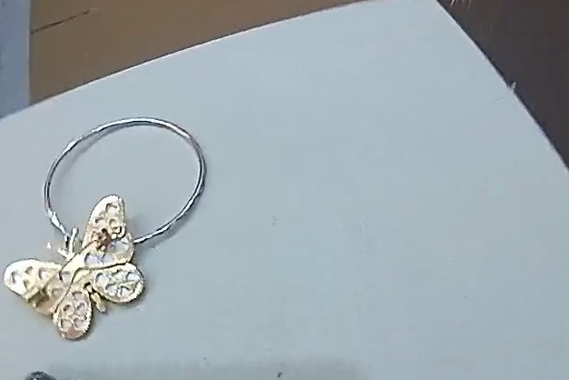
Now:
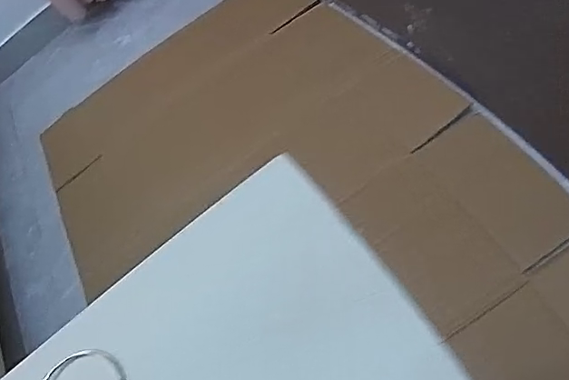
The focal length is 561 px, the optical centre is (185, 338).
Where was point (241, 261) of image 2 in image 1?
[370, 65]
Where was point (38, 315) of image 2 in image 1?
out of view
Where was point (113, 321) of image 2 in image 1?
[179, 83]
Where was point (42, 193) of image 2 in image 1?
[15, 30]
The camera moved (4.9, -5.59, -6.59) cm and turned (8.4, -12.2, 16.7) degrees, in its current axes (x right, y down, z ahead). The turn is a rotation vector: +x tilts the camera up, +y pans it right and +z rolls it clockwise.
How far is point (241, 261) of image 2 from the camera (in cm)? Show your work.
Same point in image 1: (370, 65)
Lens distortion: too large to triangulate
Depth ≈ 23.2 cm
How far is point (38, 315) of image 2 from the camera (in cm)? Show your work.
Same point in image 1: out of view, so can't triangulate
Depth ≈ 99.9 cm
